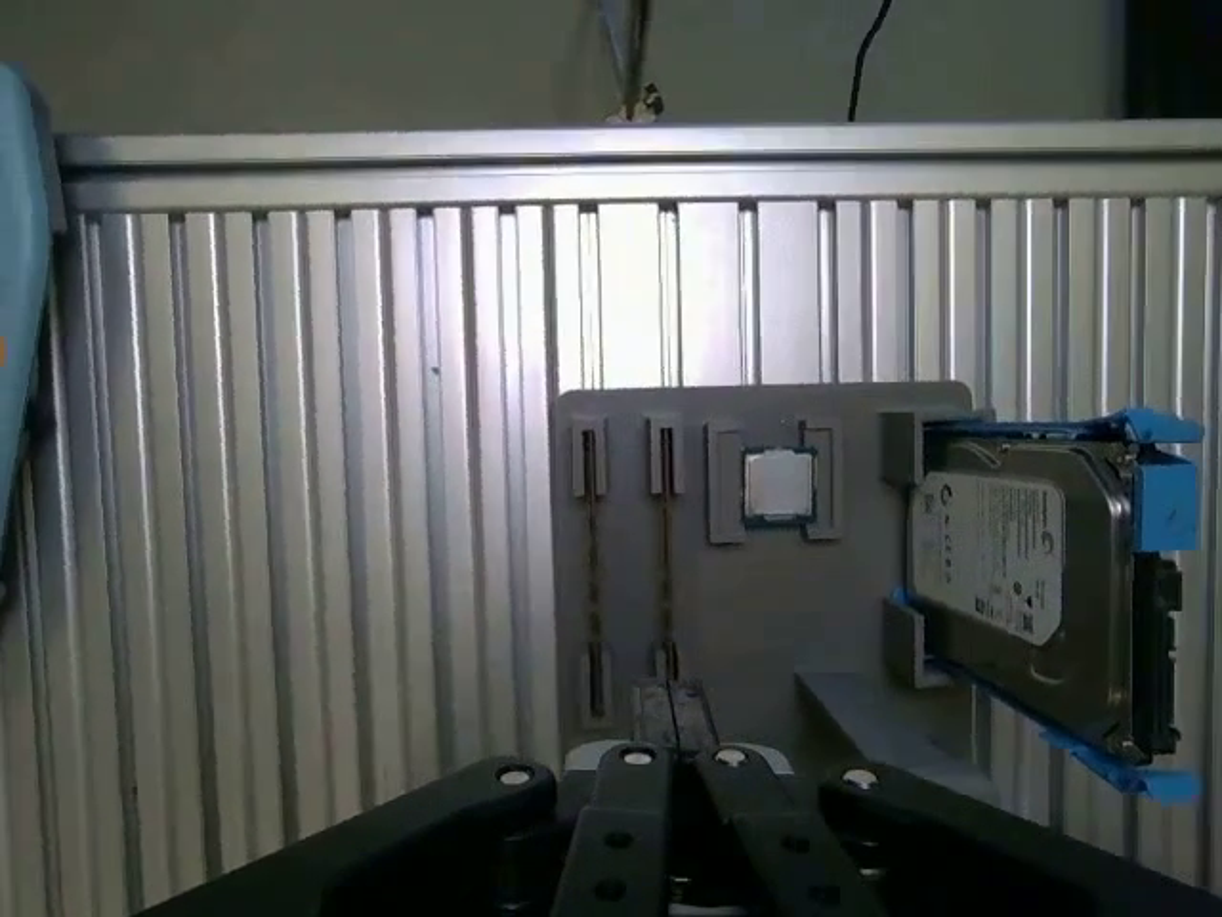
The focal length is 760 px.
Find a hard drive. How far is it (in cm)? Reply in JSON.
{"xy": [1032, 583], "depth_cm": 27.1}
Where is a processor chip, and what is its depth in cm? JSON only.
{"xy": [772, 490], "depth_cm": 35.9}
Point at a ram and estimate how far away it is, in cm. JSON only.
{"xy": [667, 556], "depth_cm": 36.6}
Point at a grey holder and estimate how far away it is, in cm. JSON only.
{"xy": [850, 430], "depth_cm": 37.0}
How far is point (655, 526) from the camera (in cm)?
36.8
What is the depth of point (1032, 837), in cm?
8.8
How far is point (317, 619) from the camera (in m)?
0.374
